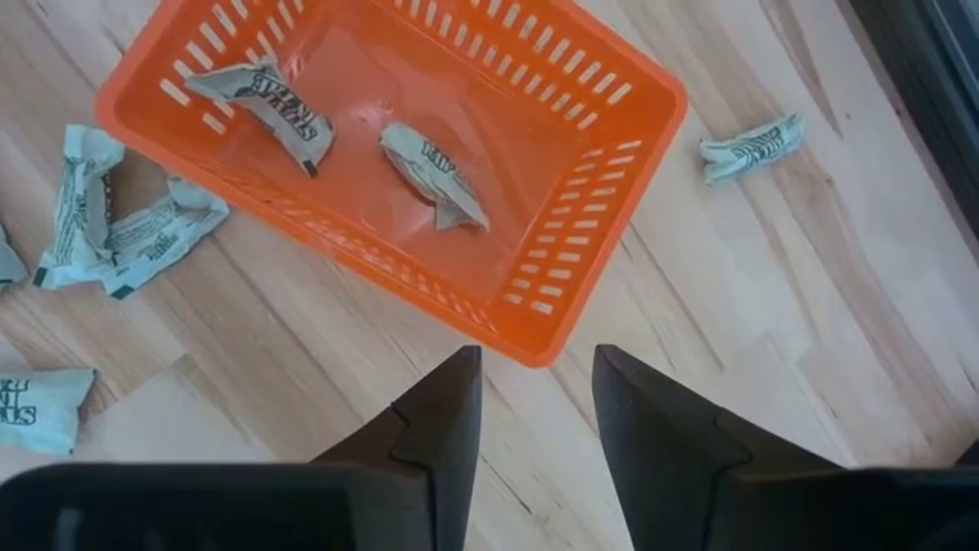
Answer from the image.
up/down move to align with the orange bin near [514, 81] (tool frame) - up: 0.06 meters
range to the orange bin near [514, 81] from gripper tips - 0.14 meters
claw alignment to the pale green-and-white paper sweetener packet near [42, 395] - left: 0.17 meters, down: 0.04 meters
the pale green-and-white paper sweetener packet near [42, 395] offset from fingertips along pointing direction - 0.05 meters
